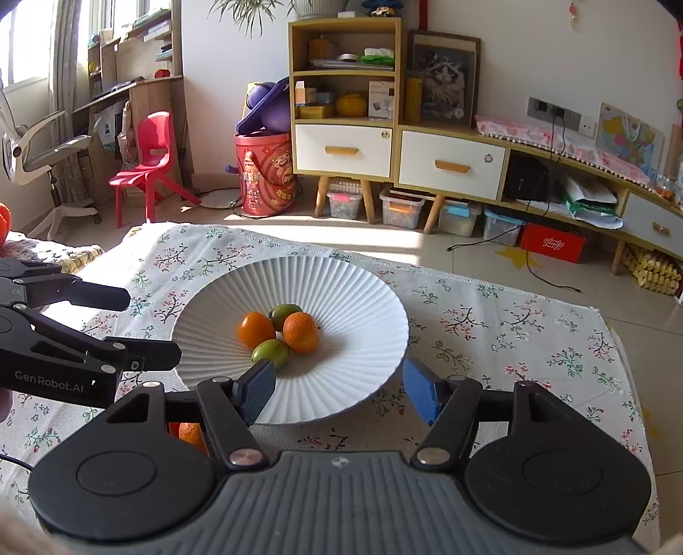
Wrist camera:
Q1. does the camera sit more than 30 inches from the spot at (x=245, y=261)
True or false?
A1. False.

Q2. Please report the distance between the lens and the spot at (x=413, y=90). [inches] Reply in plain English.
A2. Roughly 38.0 inches from the viewpoint.

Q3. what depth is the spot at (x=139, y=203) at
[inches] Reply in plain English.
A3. Its depth is about 56.2 inches.

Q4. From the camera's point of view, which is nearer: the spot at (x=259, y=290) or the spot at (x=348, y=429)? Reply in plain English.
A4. It looks like the spot at (x=348, y=429) is nearer.

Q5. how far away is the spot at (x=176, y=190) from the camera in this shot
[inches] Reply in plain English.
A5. Roughly 49.4 inches.

